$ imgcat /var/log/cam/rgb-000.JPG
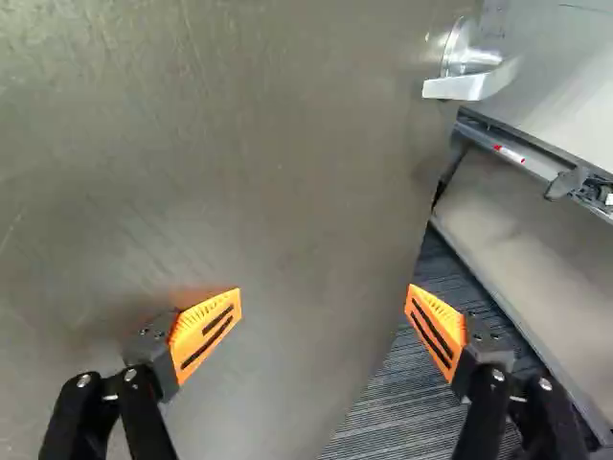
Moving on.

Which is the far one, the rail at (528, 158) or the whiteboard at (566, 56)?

rail

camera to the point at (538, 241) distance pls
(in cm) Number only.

87.1

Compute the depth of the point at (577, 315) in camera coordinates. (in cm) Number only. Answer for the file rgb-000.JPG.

75.5

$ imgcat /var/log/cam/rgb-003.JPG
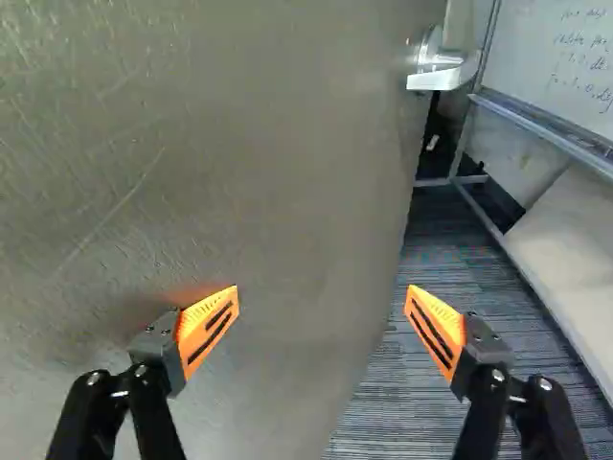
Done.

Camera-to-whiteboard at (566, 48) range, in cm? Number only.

77.6

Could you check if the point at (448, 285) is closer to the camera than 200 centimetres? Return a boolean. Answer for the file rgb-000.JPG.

true

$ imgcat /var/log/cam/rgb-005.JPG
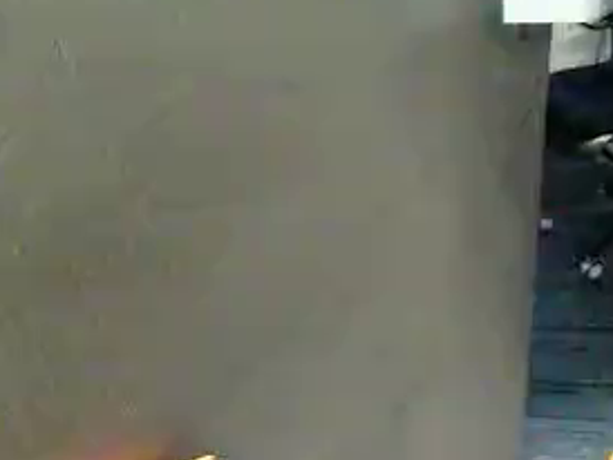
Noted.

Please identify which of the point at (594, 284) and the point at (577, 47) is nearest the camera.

point at (594, 284)

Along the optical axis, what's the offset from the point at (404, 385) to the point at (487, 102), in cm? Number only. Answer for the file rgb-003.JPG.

34.0

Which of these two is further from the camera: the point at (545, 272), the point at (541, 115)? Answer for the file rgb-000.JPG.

point at (545, 272)

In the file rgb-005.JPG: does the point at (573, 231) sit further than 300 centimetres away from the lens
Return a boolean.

false

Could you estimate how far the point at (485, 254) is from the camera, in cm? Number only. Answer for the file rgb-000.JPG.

113.0

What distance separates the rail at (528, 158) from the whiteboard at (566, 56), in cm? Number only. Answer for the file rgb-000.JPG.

26.2

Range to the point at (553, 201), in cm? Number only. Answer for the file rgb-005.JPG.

219.2

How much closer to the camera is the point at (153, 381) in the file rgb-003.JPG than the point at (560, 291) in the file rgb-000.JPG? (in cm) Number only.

70.2

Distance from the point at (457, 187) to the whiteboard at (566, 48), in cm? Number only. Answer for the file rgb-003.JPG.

97.0

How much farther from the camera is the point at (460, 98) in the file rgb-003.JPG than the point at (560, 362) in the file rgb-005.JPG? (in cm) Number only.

73.1

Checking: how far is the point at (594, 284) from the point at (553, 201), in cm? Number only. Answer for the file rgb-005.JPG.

62.5

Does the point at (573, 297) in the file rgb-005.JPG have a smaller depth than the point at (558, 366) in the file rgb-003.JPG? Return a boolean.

false

